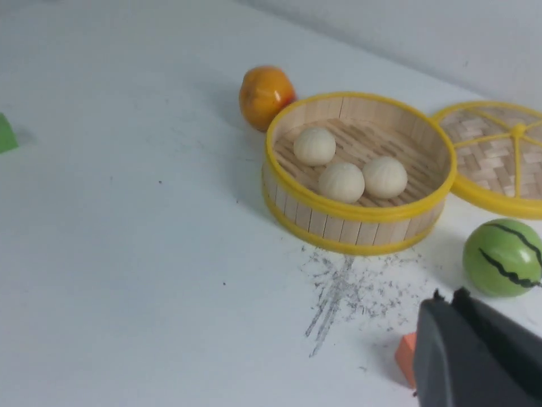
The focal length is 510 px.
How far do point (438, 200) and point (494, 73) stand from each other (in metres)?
0.344

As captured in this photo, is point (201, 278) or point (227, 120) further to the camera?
point (227, 120)

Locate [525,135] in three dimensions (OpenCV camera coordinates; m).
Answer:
(0.334, -0.089, 0.694)

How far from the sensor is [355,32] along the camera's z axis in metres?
0.908

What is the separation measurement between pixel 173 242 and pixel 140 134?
0.219 metres

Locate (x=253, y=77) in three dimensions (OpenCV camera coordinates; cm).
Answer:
(-2.3, -16.9, 69.0)

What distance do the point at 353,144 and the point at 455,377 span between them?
0.606 m

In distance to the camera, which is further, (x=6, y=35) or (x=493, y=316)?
(x=6, y=35)

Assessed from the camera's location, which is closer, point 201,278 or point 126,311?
point 126,311

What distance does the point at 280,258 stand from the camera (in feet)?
1.852

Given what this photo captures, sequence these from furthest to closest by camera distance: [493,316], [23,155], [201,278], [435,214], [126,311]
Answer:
[23,155] > [435,214] > [201,278] > [126,311] > [493,316]

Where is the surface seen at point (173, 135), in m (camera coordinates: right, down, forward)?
(-0.139, -0.096, 0.723)

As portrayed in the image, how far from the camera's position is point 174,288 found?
0.527 meters

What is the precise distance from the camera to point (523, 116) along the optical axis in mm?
737

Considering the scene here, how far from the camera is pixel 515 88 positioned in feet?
2.576

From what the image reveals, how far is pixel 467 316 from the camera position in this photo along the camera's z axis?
10.1 centimetres

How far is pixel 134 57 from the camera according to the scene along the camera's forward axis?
883mm

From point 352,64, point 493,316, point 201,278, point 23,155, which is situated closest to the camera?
point 493,316

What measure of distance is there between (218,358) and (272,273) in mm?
115

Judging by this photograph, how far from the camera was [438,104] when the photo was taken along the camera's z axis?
80.5cm

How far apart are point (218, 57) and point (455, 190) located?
1.536 feet

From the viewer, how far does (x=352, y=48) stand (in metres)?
0.931

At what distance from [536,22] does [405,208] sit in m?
0.383
